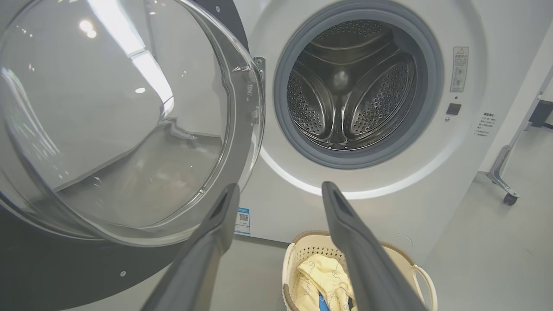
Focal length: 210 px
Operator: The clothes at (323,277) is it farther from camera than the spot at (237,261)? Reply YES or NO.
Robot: NO
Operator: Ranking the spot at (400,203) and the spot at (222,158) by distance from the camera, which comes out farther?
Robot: The spot at (400,203) is more distant.
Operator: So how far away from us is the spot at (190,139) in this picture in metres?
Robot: The camera is 0.309 meters from the spot at (190,139).
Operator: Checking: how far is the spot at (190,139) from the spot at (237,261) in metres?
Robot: Around 0.431 meters.
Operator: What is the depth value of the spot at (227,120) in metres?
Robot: Depth: 0.349 meters.
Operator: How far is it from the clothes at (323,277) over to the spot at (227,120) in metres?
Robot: About 0.406 meters, straight-line.
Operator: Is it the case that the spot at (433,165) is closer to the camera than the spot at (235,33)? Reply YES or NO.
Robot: NO
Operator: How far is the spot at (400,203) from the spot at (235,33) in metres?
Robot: Looks like 0.502 meters.
